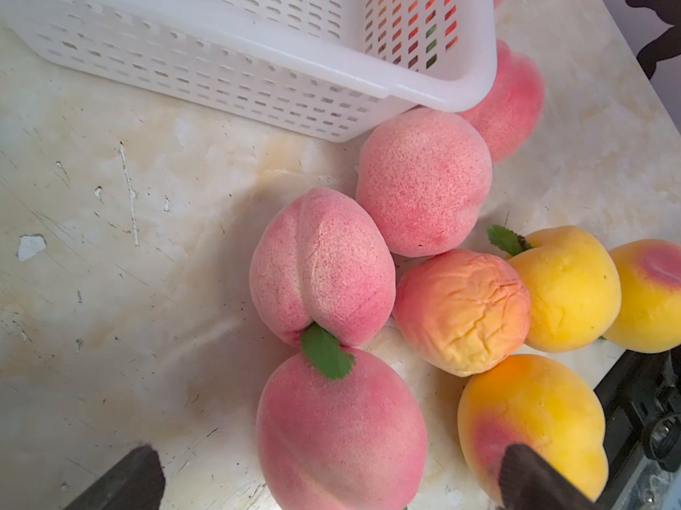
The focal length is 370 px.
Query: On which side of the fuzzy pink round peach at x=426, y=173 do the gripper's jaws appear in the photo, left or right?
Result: left
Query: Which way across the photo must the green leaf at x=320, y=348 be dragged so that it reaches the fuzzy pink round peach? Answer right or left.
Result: right
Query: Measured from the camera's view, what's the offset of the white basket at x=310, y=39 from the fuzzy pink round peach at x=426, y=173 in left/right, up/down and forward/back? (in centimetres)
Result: 5.8 cm left, then 3.8 cm up, then 4.8 cm back
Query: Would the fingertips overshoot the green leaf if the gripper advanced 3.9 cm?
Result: nope
